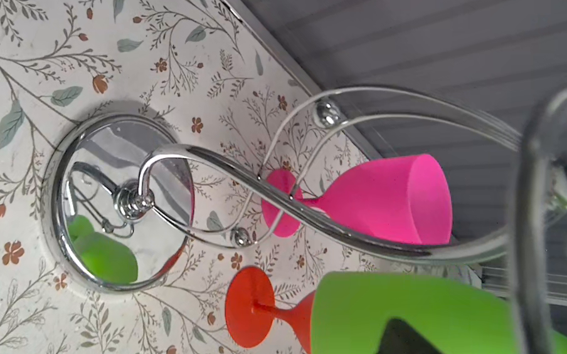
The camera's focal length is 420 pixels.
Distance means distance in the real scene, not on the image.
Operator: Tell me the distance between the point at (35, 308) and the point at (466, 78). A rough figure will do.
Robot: around 52 centimetres
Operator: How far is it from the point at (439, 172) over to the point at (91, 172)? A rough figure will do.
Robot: around 33 centimetres
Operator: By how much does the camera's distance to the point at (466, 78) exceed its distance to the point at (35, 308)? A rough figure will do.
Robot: around 27 centimetres
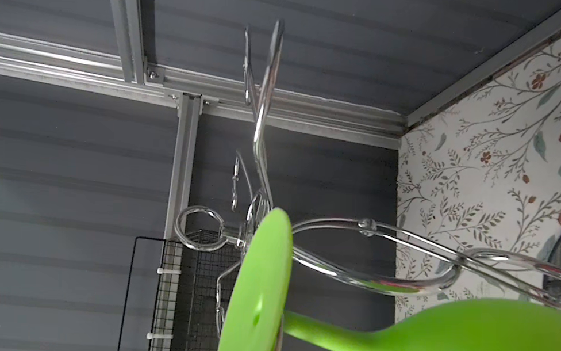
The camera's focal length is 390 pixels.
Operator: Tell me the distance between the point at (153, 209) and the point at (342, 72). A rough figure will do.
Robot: around 36 centimetres
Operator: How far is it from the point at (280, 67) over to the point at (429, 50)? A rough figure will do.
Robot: around 21 centimetres
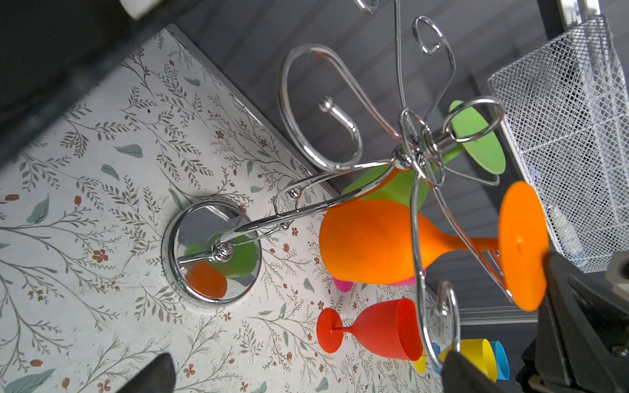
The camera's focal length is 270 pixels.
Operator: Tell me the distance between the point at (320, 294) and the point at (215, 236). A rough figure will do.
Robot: around 24 centimetres
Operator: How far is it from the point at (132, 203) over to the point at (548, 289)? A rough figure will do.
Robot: around 43 centimetres
